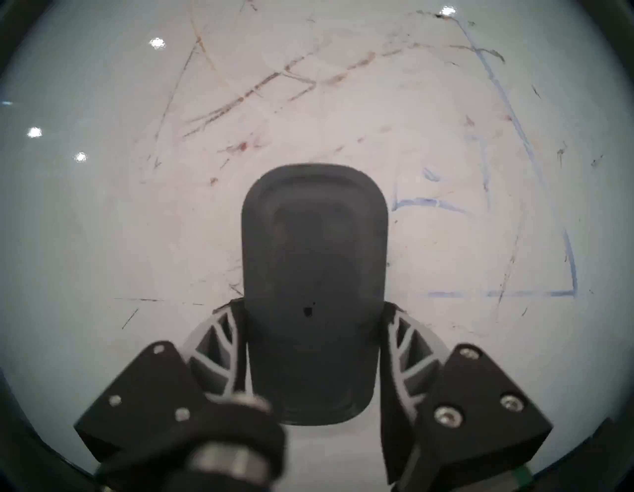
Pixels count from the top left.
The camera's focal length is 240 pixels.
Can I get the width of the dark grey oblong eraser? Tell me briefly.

Roughly 5.9 cm.

